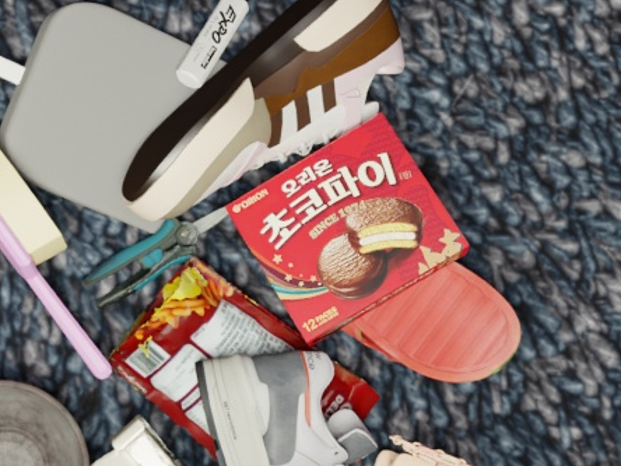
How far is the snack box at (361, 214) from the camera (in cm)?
106.9
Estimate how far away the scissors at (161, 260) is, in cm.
110.2
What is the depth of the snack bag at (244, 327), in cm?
109.1
